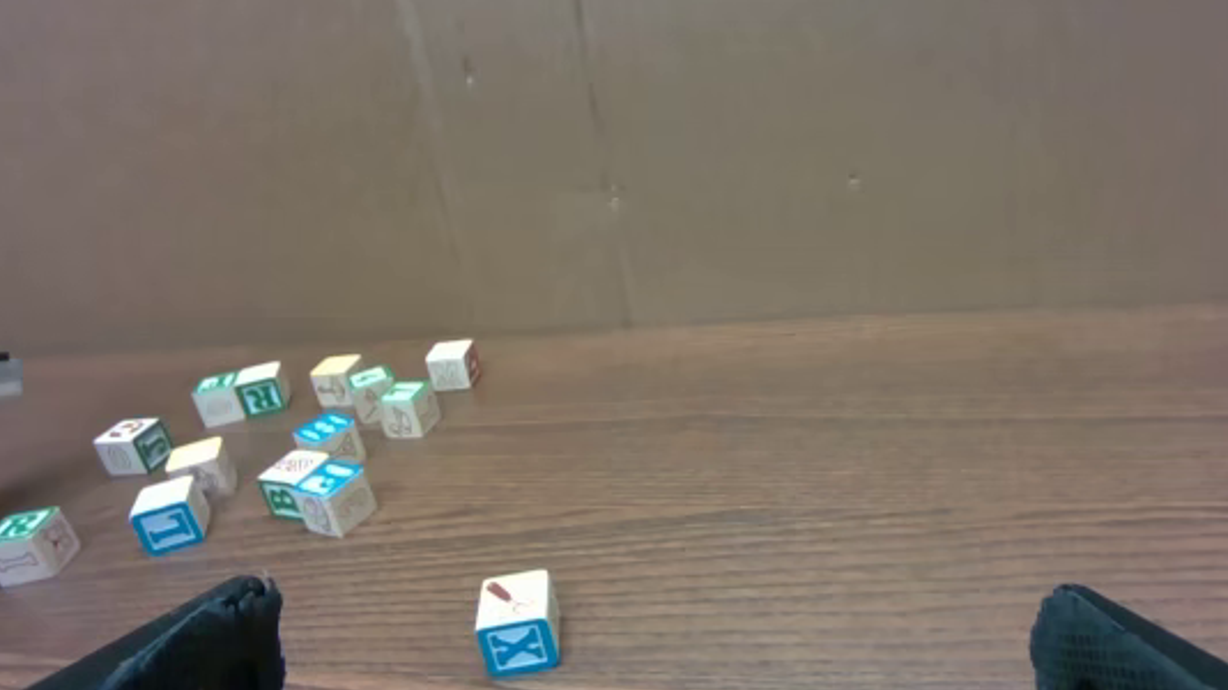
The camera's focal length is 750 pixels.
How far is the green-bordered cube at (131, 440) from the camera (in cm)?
53.9
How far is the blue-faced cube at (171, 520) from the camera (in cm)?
43.9
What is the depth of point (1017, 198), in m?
0.560
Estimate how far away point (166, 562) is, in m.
0.431
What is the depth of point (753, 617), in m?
0.337
